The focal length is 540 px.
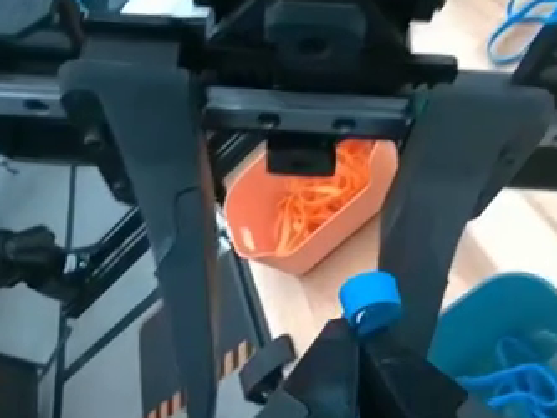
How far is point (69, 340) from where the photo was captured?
2.589 metres

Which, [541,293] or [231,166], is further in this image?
[231,166]

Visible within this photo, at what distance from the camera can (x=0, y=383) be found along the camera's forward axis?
2.315m

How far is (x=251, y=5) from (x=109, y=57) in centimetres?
3.5

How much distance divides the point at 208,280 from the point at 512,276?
0.686ft

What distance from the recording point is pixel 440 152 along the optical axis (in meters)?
0.123

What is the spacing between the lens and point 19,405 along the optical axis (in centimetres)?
228.4

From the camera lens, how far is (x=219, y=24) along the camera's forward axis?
0.135 metres

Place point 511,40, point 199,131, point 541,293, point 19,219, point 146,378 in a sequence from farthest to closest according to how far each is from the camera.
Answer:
point 19,219, point 146,378, point 511,40, point 541,293, point 199,131

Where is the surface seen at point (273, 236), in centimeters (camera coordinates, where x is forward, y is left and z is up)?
(49.8, 0.4, -2.6)

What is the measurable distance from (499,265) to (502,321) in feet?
0.195

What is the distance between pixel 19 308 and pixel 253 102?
3438 mm

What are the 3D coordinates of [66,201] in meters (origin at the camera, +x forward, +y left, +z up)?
(3.164, 1.205, 0.037)

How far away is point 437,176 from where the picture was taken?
12.4 centimetres

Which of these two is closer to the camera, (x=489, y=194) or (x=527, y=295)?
(x=489, y=194)

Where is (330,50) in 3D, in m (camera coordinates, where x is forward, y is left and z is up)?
(0.131, -0.013, 0.037)

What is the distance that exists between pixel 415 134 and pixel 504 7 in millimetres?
414

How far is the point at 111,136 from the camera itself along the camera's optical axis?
134 millimetres

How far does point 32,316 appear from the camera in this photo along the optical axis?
298.5 cm

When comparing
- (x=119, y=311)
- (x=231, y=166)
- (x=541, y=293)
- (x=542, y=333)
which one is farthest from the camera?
(x=119, y=311)

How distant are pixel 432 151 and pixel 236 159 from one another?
1.703 ft

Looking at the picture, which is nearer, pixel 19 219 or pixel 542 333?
pixel 542 333

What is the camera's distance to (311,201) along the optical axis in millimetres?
467
